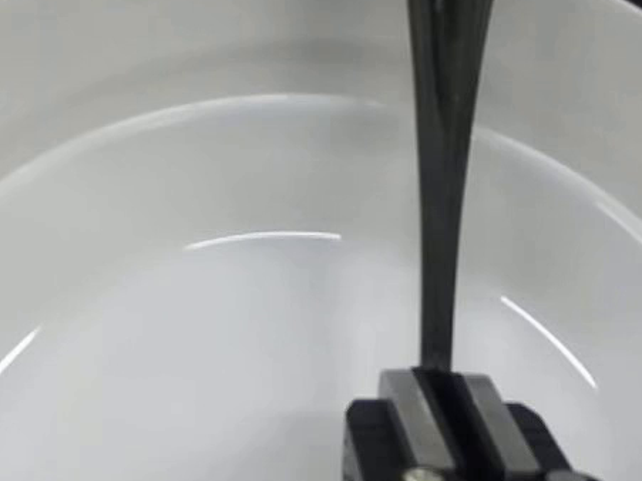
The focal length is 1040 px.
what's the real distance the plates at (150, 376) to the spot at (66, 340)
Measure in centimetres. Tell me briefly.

Approximately 1.8 cm.

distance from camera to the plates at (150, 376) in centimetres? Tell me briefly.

About 20.5 cm from the camera.

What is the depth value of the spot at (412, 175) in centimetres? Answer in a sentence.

I'd say 19.7 cm.

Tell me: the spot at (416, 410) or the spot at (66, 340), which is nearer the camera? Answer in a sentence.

The spot at (416, 410) is closest.

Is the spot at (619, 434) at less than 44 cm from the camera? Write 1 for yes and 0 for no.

1

